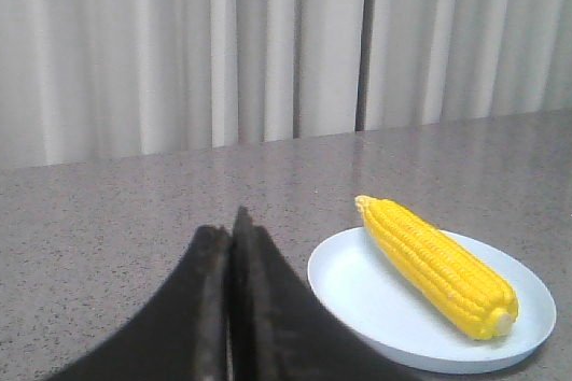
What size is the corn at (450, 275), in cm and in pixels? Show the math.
Real size ≈ 17.2 cm
Endpoints: (363, 196), (509, 329)
Apparent size = √((509 − 363)² + (329 − 196)²) = 197 px
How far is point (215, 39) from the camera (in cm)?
75.6
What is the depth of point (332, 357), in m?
0.07
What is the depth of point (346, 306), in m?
0.42
